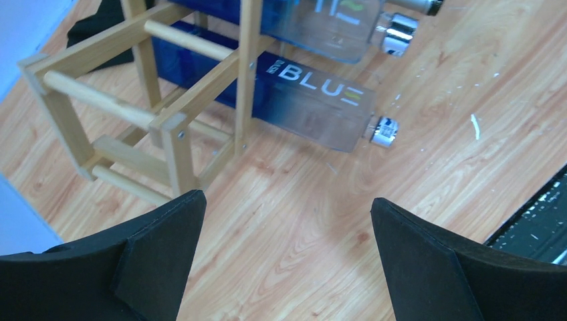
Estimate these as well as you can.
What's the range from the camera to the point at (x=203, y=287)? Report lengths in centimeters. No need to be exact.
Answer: 44 centimeters
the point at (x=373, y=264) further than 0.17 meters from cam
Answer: Yes
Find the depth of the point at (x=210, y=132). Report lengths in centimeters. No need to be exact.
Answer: 34 centimeters
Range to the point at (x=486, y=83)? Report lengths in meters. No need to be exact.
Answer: 0.37 meters
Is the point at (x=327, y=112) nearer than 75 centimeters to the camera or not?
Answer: Yes
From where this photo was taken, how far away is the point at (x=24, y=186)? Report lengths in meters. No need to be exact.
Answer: 0.49 meters
